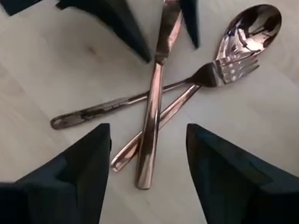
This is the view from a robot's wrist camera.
how far in front of the tool tip is the copper knife at [157, 65], along the approach
[centimeters] Reply in plain English.
The copper knife at [157, 65] lies ahead of the gripper tips, along the gripper axis, by 13.0 centimeters.
How far do I need to slide sideways to line up with the copper knife at [157, 65]? [centimeters] Reply in plain English.
The horizontal offset in the image from the tool tip to the copper knife at [157, 65] is 1.9 centimeters to the right.
